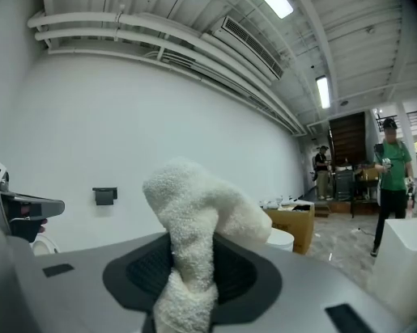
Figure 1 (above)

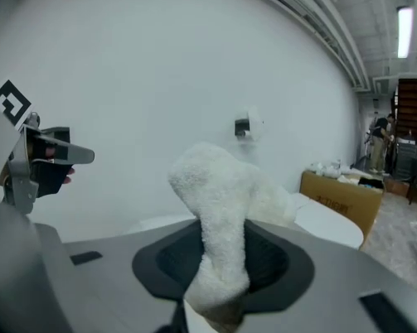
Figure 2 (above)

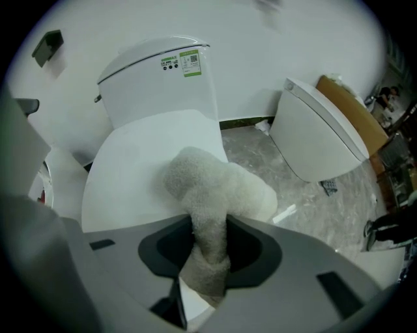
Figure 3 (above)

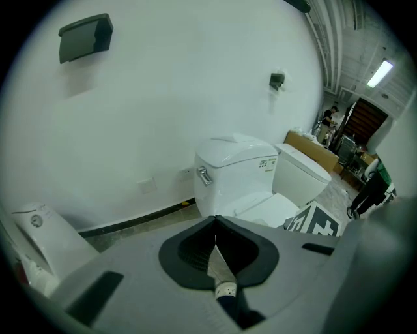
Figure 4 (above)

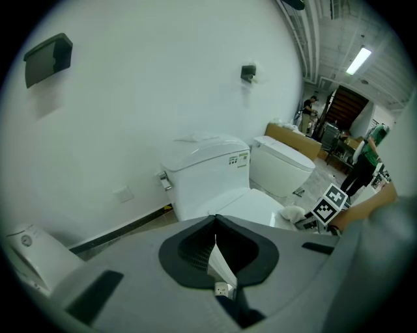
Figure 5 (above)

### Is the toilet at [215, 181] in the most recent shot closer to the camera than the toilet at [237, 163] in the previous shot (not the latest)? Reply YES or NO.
NO

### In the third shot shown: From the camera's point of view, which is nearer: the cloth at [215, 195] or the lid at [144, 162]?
the cloth

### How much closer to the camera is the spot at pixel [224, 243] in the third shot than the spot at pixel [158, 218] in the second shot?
44.9 cm

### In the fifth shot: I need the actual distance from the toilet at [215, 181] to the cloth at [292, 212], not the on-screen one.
32.8 cm

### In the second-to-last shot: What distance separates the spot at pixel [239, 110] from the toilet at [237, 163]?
45.3 cm

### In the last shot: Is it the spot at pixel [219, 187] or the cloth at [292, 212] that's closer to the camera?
the cloth at [292, 212]

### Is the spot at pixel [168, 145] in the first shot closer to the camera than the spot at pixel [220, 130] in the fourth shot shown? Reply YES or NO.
NO

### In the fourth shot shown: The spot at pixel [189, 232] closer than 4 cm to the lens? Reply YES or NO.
NO

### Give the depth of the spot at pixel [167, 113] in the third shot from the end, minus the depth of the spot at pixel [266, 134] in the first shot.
-233.6 cm

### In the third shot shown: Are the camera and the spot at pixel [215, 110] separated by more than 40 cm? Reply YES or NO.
NO

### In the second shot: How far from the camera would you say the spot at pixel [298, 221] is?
66.5 cm

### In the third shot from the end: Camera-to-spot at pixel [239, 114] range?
76.5 cm

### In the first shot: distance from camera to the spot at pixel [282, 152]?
302.4 cm

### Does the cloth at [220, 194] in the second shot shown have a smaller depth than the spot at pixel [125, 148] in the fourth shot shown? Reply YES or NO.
YES

